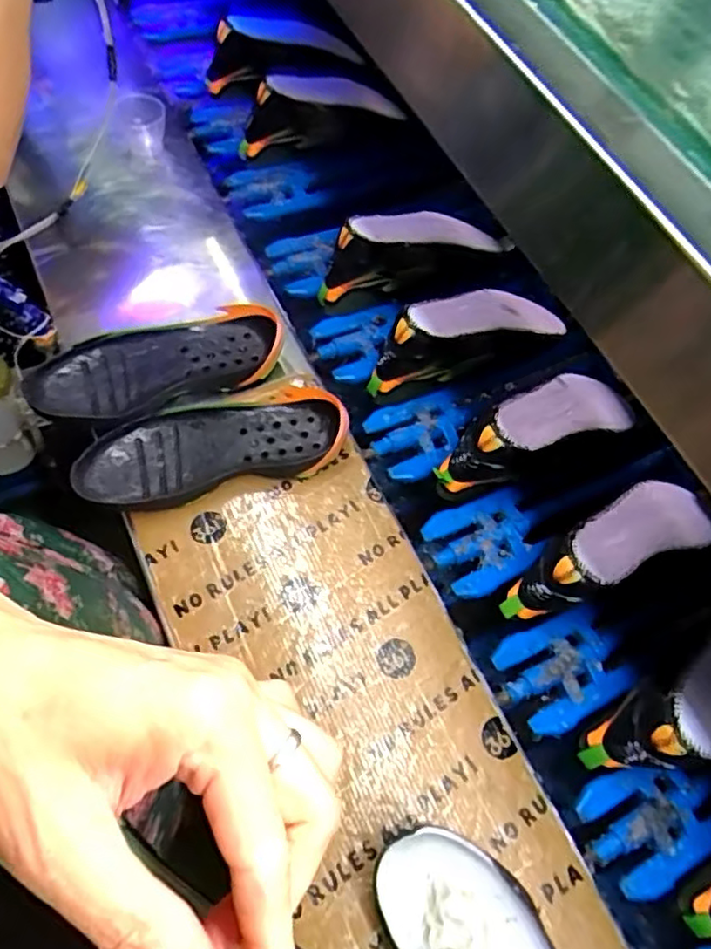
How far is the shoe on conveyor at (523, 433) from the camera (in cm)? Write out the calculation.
Opposite edges: (435, 472), (626, 403)
Physical size: about 21.7 cm
Size in pixels = sqrt((626 - 435)^2 + (472 - 403)^2) = 203 px
Focal length: about 630 px
Distance from the camera = focal length * physical size / size in pixels = 630 * 21.7 / 203 = 67.3 cm
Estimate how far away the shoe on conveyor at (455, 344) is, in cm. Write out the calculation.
Opposite edges: (369, 378), (567, 328)
Physical size: about 23.5 cm
Size in pixels = sqrt((567 - 369)^2 + (378 - 328)^2) = 204 px
Distance from the camera = focal length * physical size / size in pixels = 630 * 23.5 / 204 = 72.6 cm
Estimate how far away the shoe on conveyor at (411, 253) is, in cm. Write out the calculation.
Opposite edges: (321, 286), (504, 247)
Physical size: about 23.4 cm
Size in pixels = sqrt((504 - 321)^2 + (286 - 247)^2) = 187 px
Distance from the camera = focal length * physical size / size in pixels = 630 * 23.4 / 187 = 78.8 cm
